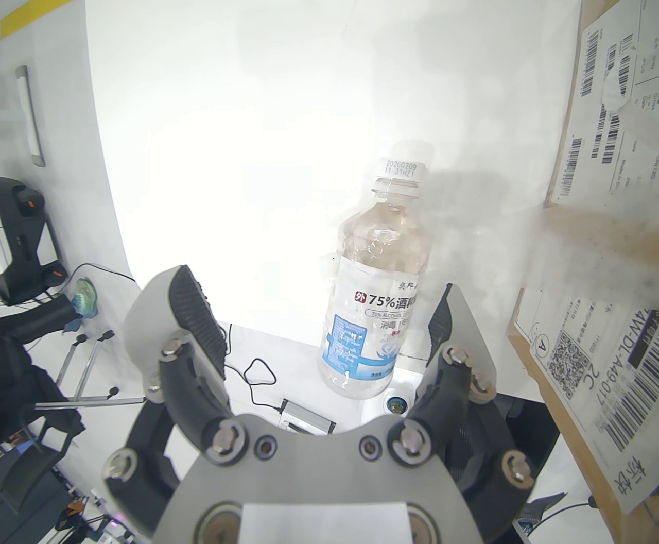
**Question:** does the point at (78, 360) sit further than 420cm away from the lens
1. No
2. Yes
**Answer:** 1

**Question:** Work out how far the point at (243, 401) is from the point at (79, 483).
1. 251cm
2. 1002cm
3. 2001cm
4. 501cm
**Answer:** 4

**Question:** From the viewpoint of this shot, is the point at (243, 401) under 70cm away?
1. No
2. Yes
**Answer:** 1

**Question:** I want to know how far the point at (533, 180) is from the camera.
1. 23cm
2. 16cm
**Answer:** 2

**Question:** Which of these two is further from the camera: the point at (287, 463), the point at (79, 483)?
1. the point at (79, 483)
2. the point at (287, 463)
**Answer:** 1

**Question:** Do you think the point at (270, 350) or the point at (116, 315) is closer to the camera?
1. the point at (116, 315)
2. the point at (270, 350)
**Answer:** 2

